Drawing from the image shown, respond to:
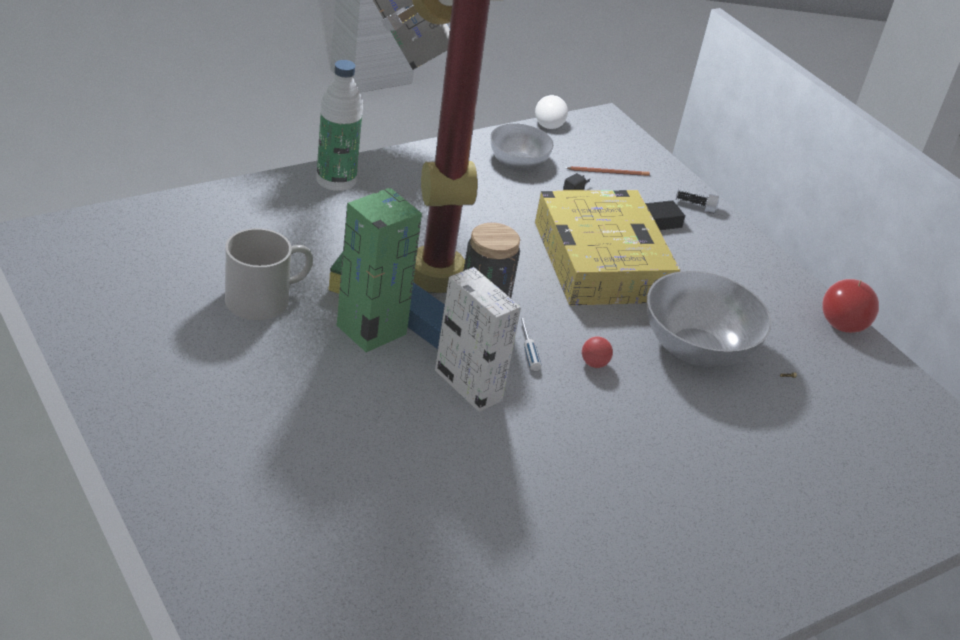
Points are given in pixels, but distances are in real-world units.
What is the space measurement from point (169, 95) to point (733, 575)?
2702 mm

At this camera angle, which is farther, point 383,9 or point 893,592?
point 383,9

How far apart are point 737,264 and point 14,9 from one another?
9.400 ft

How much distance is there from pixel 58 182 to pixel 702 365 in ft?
7.034

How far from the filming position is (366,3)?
3687 mm

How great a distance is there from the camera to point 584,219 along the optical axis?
1910 millimetres

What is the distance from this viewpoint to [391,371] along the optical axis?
1682 mm

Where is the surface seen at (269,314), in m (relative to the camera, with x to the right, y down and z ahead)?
(-0.284, -0.007, 1.726)

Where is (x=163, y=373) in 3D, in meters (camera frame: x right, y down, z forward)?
(-0.402, 0.068, 1.621)

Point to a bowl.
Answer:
(520, 146)

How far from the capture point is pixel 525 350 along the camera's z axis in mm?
1740

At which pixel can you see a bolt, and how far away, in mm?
(700, 200), 2074 mm

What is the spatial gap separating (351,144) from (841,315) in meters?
0.769

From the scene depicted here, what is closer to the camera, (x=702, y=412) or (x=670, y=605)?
(x=670, y=605)

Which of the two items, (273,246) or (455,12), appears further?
(273,246)

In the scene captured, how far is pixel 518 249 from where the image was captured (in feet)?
5.614

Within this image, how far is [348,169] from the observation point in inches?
77.55

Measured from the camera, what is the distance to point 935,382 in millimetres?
1822

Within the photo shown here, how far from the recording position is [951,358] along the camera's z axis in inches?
80.43
